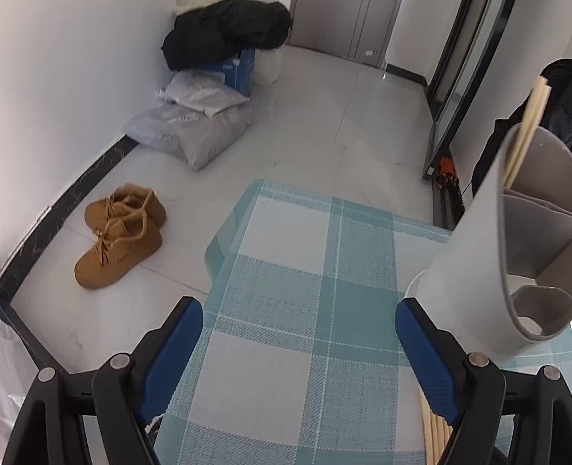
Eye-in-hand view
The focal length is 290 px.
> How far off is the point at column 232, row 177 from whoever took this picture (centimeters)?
93.2
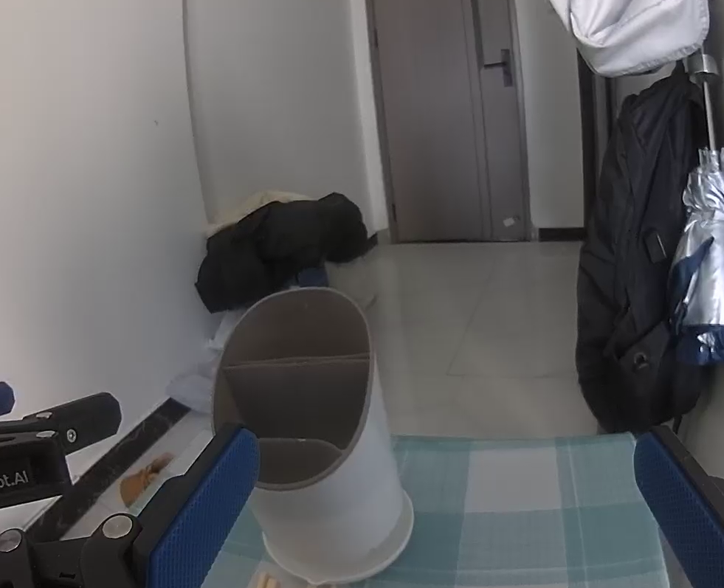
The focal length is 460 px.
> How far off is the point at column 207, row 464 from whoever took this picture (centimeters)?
9.1
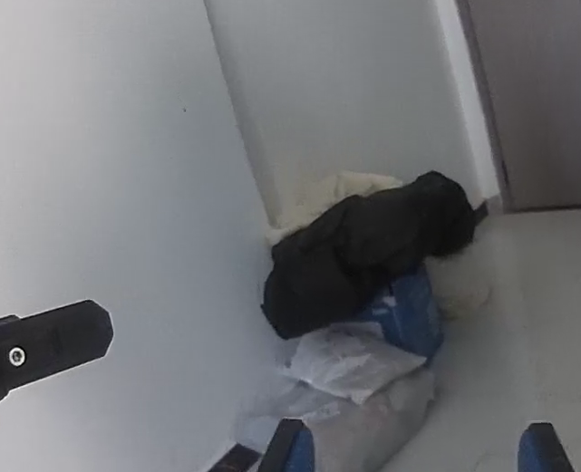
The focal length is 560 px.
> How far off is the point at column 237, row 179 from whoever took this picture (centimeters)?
141.1
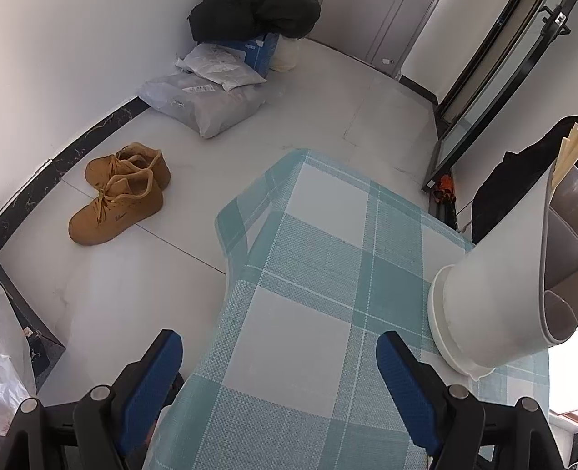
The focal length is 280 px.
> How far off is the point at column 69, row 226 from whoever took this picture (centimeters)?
53.2
